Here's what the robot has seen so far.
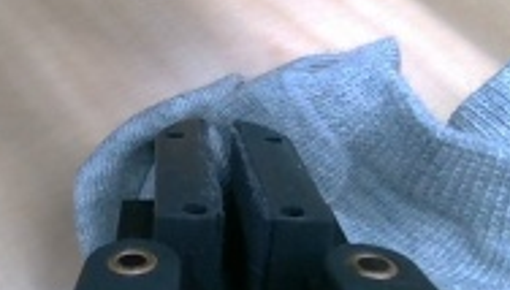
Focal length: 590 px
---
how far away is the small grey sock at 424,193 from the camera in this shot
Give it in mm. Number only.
101

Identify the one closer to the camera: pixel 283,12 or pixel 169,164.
pixel 169,164

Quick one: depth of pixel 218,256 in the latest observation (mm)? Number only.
75

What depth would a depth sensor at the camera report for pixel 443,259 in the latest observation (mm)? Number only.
101

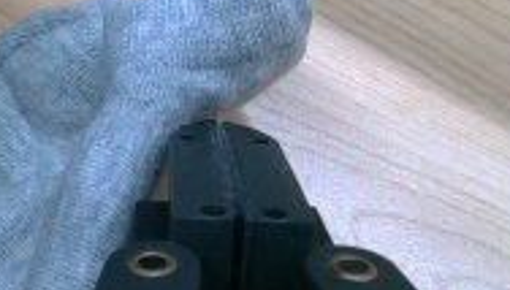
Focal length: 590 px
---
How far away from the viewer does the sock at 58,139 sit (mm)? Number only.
106

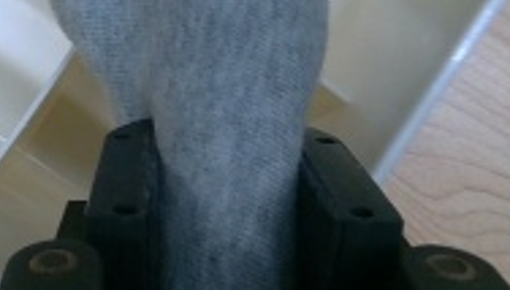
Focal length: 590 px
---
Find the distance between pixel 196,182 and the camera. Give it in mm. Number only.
85

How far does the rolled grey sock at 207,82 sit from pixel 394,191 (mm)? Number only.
123

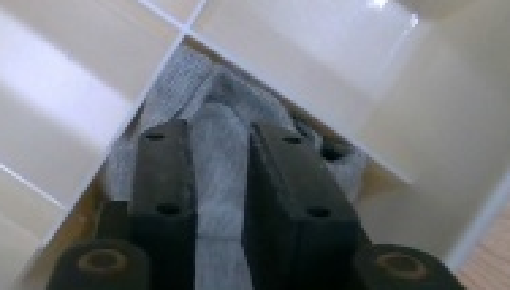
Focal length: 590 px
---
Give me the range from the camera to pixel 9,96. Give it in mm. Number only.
161

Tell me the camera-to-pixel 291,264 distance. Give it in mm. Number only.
78

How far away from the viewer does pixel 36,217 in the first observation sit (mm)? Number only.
115

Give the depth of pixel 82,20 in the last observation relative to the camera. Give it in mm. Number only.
163

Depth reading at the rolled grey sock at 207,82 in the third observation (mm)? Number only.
86

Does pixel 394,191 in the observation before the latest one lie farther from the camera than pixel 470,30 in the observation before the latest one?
Yes

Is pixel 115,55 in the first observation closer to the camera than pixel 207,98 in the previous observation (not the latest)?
No

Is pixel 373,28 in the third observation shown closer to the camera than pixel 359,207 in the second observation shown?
No

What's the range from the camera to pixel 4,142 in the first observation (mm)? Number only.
123

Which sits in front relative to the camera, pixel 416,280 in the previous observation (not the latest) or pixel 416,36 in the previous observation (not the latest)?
pixel 416,280 in the previous observation (not the latest)

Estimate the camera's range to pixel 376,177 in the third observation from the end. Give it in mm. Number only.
137

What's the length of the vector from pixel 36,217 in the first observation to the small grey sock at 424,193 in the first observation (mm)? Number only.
73

